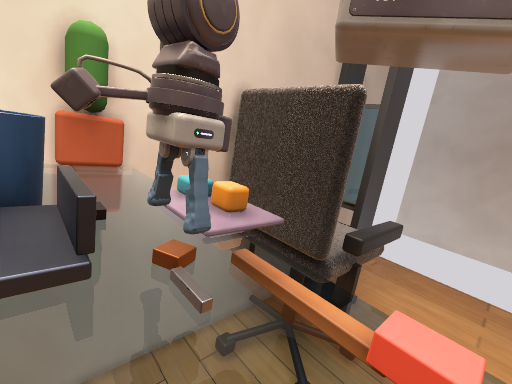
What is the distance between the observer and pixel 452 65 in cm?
43.0

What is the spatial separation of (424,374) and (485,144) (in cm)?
346.7

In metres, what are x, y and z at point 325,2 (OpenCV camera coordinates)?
(0.324, -0.882, 1.173)

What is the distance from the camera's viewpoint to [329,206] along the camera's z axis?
708 millimetres

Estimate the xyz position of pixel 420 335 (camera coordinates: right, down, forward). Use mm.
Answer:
(112, 97, 171)

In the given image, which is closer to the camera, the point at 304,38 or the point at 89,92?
the point at 89,92

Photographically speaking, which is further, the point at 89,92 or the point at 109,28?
the point at 109,28

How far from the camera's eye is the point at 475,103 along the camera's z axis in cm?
270.2

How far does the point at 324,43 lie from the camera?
1.241m

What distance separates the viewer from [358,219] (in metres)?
1.339

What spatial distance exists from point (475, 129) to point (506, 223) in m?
1.019

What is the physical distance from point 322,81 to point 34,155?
4.195ft

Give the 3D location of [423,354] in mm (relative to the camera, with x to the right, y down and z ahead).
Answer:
(102, 99, 154)

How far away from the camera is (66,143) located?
0.647 meters

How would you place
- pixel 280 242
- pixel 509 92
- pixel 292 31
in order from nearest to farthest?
pixel 280 242 < pixel 292 31 < pixel 509 92

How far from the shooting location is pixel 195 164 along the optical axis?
0.216 metres

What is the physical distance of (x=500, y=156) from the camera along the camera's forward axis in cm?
257.4

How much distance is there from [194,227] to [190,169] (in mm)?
51

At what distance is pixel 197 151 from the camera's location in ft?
0.732

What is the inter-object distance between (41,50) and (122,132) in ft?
0.789

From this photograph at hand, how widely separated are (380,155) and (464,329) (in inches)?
46.44

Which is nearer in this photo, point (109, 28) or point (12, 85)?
point (12, 85)

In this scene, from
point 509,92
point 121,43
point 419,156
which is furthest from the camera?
point 419,156
